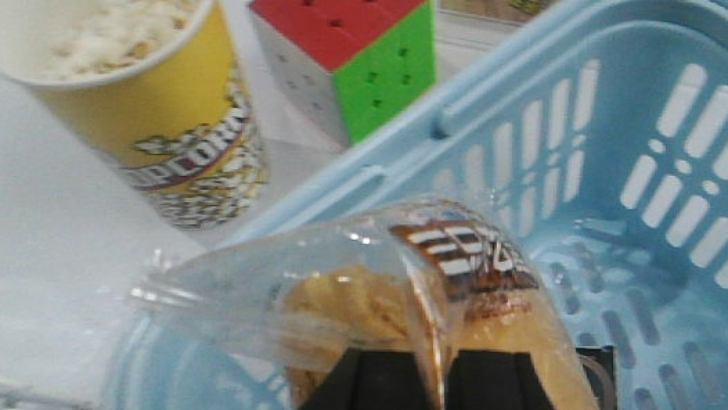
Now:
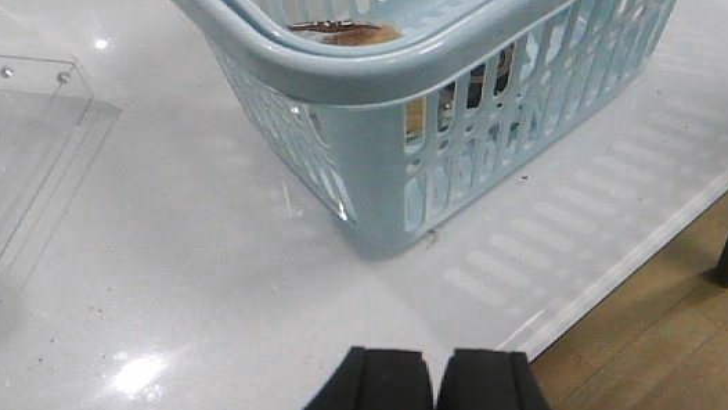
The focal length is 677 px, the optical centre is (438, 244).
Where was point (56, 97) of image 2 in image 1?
out of view
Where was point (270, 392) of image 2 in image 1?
out of view
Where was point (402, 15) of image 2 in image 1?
hidden
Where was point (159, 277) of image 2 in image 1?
out of view
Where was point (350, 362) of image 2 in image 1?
on the gripper
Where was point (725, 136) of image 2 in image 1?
out of view
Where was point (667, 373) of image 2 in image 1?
out of view
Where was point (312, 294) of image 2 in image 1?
out of view
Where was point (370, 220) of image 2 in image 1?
out of view
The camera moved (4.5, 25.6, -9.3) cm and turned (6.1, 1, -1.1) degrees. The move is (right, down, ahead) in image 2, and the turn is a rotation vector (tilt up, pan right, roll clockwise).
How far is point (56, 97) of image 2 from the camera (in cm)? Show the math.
Match in image 1: out of view, so can't triangulate
Depth by eye ≈ 50.5 cm
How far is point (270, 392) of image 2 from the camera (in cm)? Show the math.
Match in image 1: out of view, so can't triangulate
Depth by eye ≈ 37.9 cm
